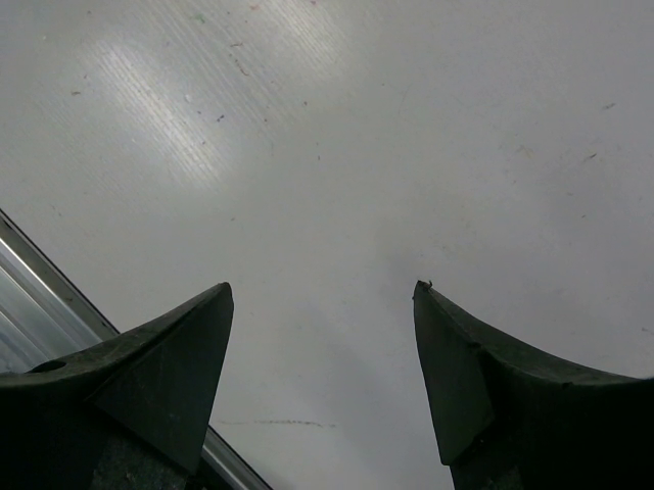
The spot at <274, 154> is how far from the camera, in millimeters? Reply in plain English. The spot at <274, 154> lies at roughly 297 mm from the camera.
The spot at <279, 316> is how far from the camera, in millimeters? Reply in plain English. The spot at <279, 316> lies at roughly 322 mm from the camera.
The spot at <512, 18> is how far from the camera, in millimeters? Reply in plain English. The spot at <512, 18> lies at roughly 274 mm from the camera.
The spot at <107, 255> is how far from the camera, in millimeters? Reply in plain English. The spot at <107, 255> lies at roughly 316 mm from the camera.
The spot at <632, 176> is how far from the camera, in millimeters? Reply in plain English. The spot at <632, 176> lies at roughly 292 mm from the camera.
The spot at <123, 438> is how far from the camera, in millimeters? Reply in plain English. The spot at <123, 438> lies at roughly 75 mm from the camera.
